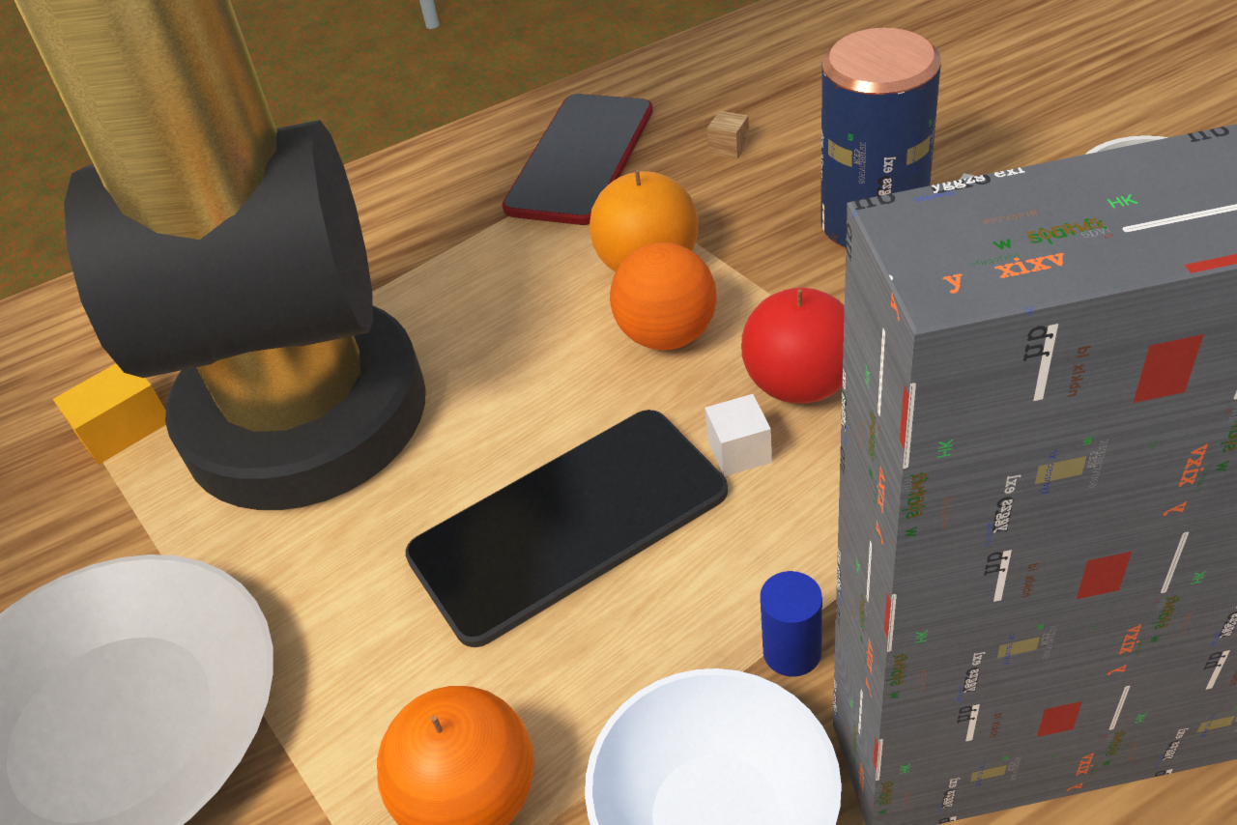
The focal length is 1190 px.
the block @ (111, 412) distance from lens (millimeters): 682
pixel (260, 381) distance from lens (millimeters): 619
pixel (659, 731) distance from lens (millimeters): 519
